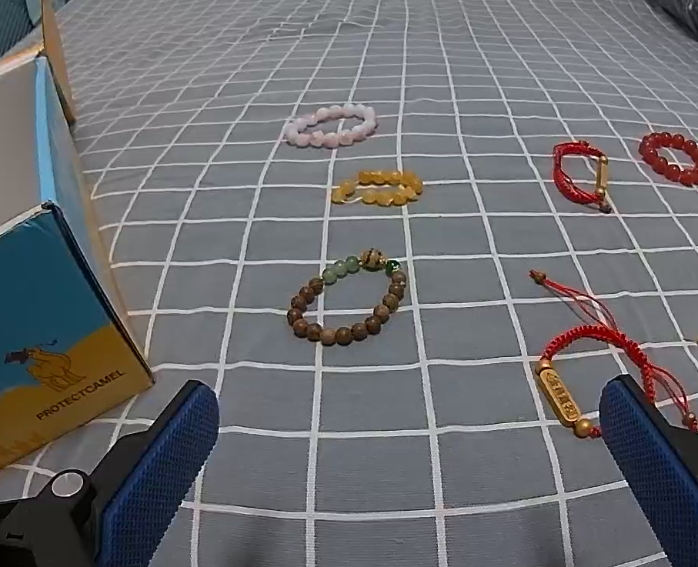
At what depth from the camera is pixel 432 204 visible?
11.90 inches

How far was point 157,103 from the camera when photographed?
1.537ft

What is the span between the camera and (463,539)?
0.157 m

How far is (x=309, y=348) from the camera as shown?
232mm

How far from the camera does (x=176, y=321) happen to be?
25.2 centimetres

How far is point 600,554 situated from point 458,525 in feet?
0.192

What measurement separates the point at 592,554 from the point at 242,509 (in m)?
0.139

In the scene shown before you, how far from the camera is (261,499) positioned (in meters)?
0.176

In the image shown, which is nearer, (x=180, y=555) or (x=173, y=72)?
(x=180, y=555)

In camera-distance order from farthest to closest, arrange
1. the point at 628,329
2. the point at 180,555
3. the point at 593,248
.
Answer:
the point at 593,248 > the point at 628,329 > the point at 180,555

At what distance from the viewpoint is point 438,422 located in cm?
19.4

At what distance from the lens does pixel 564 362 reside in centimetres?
21.1

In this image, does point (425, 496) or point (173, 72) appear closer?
point (425, 496)

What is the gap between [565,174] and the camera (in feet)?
1.049

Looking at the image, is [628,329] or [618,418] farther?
[628,329]

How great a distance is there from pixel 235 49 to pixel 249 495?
59.8 centimetres

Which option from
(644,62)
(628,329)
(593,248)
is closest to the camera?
(628,329)

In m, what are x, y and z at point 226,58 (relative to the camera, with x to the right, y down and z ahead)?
(-0.169, -0.292, 0.563)

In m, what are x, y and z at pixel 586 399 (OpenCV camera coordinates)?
(0.108, 0.056, 0.195)

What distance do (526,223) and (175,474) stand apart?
257mm

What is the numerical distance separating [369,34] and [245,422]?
58.6 cm

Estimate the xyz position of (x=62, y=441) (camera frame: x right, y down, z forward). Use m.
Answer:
(-0.148, 0.081, 0.201)

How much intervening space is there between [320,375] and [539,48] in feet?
1.887
